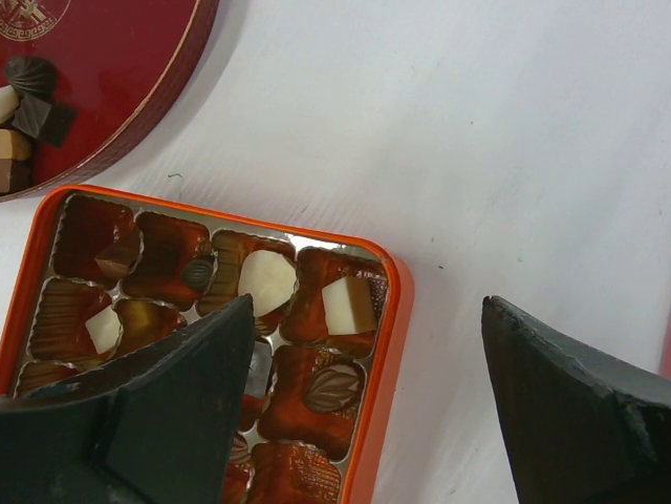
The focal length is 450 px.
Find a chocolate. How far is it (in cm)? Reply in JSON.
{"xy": [44, 120], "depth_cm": 27.1}
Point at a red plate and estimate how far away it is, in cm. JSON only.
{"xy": [122, 46], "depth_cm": 28.3}
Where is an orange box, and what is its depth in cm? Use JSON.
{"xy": [359, 466], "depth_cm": 19.4}
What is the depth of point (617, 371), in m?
0.085
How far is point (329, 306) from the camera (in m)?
0.216
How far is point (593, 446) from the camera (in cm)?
7.4
